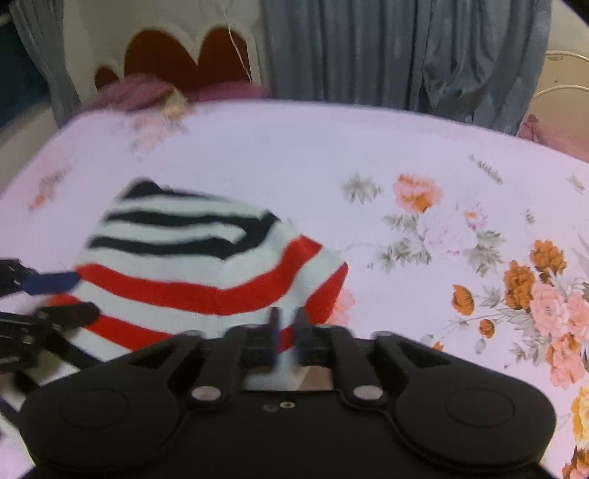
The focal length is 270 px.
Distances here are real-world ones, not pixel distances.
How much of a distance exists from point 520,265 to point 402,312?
0.428 ft

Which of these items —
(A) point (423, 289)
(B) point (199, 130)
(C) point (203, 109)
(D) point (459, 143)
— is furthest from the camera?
(C) point (203, 109)

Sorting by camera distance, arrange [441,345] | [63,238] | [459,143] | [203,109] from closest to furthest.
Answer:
[441,345], [63,238], [459,143], [203,109]

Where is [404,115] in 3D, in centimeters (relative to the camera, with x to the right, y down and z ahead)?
(17.5, -20.9, 35.6)

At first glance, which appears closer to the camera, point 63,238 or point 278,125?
point 63,238

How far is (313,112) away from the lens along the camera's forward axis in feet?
1.220

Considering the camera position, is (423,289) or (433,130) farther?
(433,130)

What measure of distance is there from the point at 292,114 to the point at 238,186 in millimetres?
188

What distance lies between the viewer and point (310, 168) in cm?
27.5

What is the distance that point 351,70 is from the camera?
1.139 m

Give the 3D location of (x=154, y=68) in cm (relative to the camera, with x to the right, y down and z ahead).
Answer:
(-88.0, -119.3, 132.6)

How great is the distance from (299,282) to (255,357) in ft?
0.239

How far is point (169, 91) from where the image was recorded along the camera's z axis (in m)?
1.232

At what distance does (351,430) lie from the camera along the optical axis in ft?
0.150

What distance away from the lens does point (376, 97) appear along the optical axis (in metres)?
1.204

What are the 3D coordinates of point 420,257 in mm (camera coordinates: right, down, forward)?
(98, 4, 190)

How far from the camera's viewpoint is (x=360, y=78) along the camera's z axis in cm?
115.5

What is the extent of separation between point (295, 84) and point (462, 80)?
865 millimetres

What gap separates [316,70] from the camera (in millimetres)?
1182

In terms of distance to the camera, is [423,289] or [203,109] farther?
[203,109]

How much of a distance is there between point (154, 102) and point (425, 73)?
1362mm

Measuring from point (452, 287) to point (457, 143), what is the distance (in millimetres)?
240

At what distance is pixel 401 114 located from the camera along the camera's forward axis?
1.179 ft
